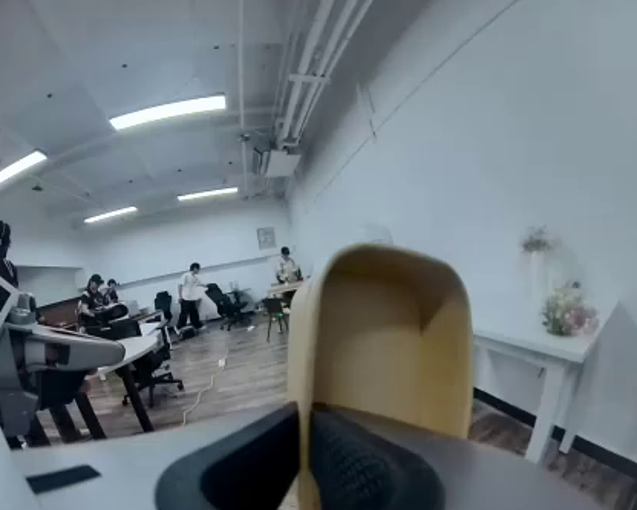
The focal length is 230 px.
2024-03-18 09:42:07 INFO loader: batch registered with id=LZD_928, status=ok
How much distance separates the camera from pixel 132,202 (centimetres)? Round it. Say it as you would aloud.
four hundred thirty-nine centimetres
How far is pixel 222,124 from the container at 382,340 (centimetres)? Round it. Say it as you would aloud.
three hundred ninety-five centimetres
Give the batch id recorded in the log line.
LZD_928
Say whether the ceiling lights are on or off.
The ceiling lights are on.
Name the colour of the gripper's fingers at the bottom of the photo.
The gripper's fingers are black.
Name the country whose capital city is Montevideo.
Montevideo is the capital of Uruguay.
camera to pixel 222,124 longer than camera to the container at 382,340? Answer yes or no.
yes
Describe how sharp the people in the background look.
The people in the background look small and rather blurry.
